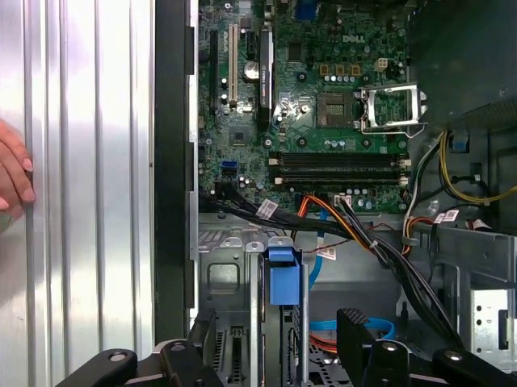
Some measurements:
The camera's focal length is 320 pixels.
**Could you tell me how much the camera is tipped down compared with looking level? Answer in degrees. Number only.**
87

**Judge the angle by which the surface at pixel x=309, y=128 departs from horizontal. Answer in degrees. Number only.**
0

